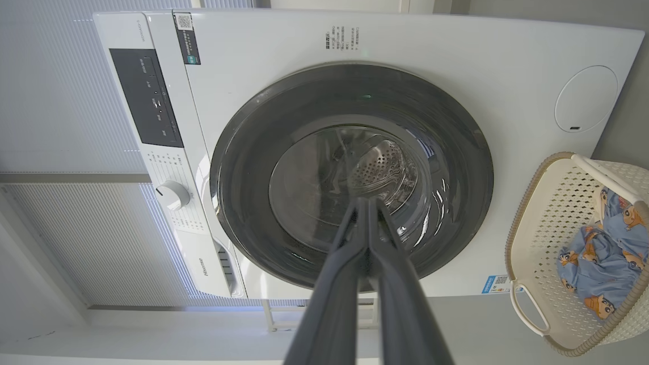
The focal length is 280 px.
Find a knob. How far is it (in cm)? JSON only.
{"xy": [172, 194], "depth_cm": 47.5}
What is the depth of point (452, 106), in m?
0.385
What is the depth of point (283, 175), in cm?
50.3
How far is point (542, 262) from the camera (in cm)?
53.6
